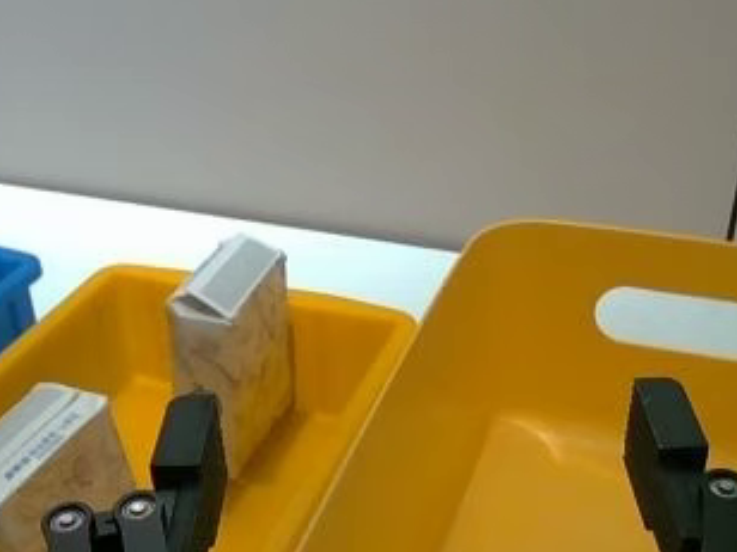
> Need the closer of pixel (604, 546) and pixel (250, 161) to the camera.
pixel (604, 546)
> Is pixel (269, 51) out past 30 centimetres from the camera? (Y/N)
Y
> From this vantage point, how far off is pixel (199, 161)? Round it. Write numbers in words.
seventy-three centimetres
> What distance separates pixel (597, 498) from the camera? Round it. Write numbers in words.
forty-seven centimetres
